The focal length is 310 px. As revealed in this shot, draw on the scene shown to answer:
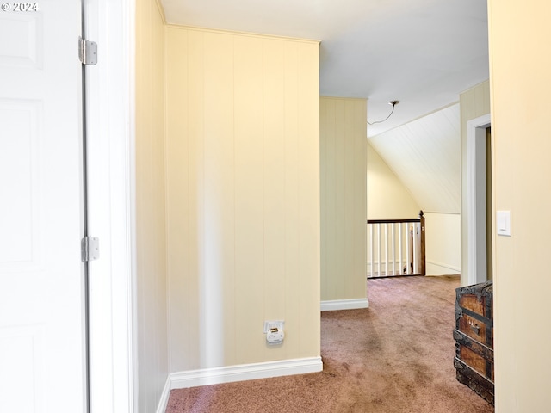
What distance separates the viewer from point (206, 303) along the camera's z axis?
2.13 m

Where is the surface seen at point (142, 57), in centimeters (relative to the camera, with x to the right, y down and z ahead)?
(-65, -73, 152)

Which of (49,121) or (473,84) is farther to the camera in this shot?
(473,84)

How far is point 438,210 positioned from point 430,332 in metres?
3.46

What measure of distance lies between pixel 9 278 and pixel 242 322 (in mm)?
1398

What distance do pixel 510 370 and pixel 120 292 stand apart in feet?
5.74

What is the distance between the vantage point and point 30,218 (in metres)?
1.14

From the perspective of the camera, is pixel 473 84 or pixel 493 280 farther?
pixel 473 84

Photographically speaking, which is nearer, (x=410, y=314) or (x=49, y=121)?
(x=49, y=121)

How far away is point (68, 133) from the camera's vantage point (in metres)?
1.16

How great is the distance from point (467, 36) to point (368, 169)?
406 centimetres

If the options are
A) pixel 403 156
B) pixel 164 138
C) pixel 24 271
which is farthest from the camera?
pixel 403 156

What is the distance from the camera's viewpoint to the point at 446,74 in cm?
300

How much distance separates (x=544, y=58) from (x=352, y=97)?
247 centimetres

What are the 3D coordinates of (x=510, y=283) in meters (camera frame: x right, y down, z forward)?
(1.07, 0.35, 1.41)

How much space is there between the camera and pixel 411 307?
11.8 feet

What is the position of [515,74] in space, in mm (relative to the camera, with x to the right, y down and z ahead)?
(1059, -584, 1364)

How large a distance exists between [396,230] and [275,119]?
3.94 meters

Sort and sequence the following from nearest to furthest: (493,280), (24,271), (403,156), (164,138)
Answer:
(24,271), (493,280), (164,138), (403,156)

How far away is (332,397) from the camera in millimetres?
1933

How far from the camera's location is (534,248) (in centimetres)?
130

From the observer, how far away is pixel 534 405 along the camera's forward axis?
1308 mm

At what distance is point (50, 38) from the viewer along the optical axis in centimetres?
115
